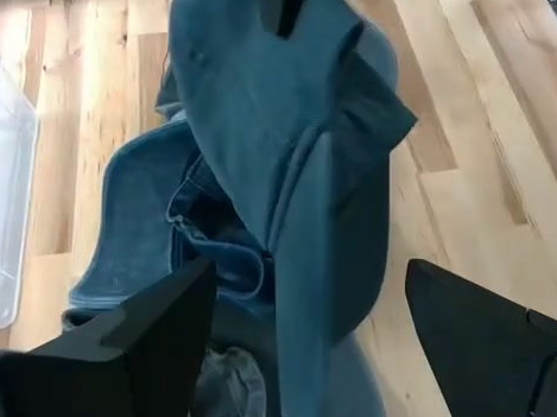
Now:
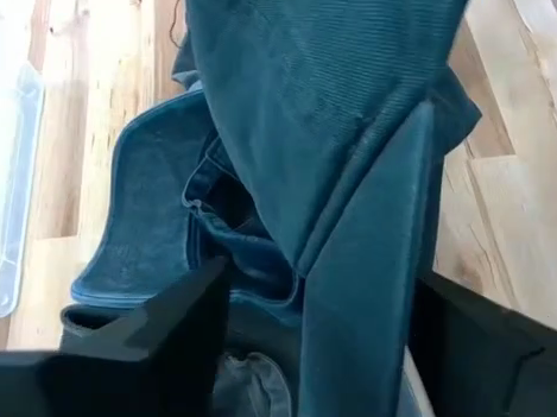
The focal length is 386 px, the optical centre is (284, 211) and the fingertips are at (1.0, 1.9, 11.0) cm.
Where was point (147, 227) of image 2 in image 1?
[135, 242]
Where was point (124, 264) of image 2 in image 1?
[115, 274]
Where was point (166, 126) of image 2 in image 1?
[151, 152]
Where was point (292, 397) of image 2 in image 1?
[267, 385]
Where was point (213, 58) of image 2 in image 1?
[194, 102]
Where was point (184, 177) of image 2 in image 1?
[168, 196]
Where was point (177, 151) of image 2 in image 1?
[161, 174]
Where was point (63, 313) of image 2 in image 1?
[63, 317]
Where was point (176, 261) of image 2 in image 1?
[162, 270]
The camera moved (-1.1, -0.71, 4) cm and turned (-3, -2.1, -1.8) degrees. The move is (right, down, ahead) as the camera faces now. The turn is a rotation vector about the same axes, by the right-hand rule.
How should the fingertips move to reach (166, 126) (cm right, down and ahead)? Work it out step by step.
Same point in image 1: (151, 152)
Lens distortion: small
Corrected for the turn = (151, 152) rotated by (3, 2.1, 1.8) degrees = (168, 128)
Disparity in x = 168 - 166 = 2 px, too small to triangulate
Depth ≈ 27.8 cm
Right of the camera = (x - centre x) · depth / focal length = (166 - 284) · 27.8 / 386 = -8.5 cm
Down from the camera = (y - centre y) · depth / focal length = (126 - 211) · 27.8 / 386 = -6.1 cm
Offset = (right, down, depth) - fingertips = (-8.5, -6.1, 27.8) - (1.0, 1.9, 11.0) = (-9.5, -8.0, 16.8) cm
Is that point where the fingertips would close? no
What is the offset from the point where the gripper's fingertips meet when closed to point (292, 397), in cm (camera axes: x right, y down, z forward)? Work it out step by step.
Same point in image 1: (267, 385)
Lens distortion: small
Corrected for the turn = (267, 385) rotated by (3, 2.1, 1.8) degrees = (276, 361)
Disparity in y = 361 - 397 = -36 px
Pixels from centre = 361 - 211 = 150 px
Depth = (focal length · move down - pixels from centre · move ahead) / disparity = (386 · (-0.71) - 150 · 4) / (-36) = (-274.06 - 600) / (-36) = -874.06 / (-36) = 24.3 cm
Right of the camera = (x - centre x) · depth / focal length = (292 - 284) · 24.3 / 386 = 0.5 cm
Down from the camera = (y - centre y) · depth / focal length = (397 - 211) · 24.3 / 386 = 11.7 cm
Offset = (right, down, depth) - fingertips = (0.5, 11.7, 24.3) - (1.0, 1.9, 11.0) = (-0.5, 9.8, 13.3) cm
Is that point where the fingertips would close? no
